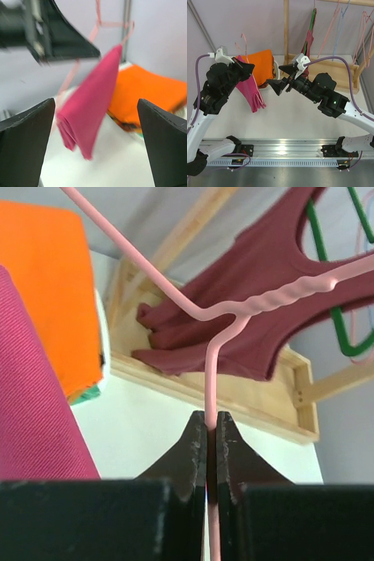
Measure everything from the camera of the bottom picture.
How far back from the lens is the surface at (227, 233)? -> The camera is 70.4 centimeters from the surface at (227, 233).
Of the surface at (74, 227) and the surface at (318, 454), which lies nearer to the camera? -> The surface at (74, 227) is nearer the lens.
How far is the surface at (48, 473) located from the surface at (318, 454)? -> About 92.7 centimeters apart.
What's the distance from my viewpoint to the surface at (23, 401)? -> 15.2 centimeters from the camera.
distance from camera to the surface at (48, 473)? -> That's 15.0 centimeters.
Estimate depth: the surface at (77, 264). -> Its depth is about 45.9 centimeters.
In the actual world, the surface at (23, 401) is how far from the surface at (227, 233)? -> About 65.1 centimeters, straight-line.
